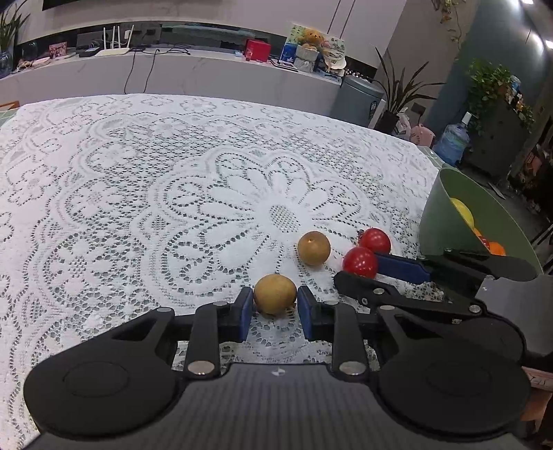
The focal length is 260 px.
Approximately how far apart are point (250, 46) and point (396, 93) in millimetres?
1112

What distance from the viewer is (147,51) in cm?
103.8

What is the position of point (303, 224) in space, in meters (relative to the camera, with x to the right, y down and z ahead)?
(0.024, -0.007, 0.239)

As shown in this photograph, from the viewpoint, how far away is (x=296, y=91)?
54.79 inches

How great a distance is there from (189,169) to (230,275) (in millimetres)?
132

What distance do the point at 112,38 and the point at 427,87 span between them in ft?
7.99

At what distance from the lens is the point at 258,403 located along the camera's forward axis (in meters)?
0.05

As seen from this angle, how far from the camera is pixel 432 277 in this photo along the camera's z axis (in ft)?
0.55

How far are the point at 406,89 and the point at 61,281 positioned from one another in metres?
2.05

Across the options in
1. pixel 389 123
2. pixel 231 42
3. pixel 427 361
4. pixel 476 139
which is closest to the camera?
pixel 427 361

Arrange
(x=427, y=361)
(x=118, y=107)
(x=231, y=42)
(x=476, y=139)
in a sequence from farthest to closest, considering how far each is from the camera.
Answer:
(x=476, y=139) → (x=231, y=42) → (x=118, y=107) → (x=427, y=361)

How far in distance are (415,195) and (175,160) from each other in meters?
0.34

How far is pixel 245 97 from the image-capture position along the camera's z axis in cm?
135.4

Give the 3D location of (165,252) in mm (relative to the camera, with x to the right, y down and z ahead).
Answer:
(-82, 15, 177)

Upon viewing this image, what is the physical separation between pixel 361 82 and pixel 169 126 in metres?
1.35

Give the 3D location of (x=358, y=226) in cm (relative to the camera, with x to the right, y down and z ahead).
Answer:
(8.5, -0.6, 26.2)

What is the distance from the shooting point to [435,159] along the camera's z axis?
0.56 metres

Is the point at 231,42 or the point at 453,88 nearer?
the point at 231,42

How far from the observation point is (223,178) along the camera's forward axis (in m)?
0.26

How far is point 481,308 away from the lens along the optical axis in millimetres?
104

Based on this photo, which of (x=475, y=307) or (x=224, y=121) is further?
(x=224, y=121)

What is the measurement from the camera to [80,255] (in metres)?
0.15

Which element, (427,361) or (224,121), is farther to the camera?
(224,121)
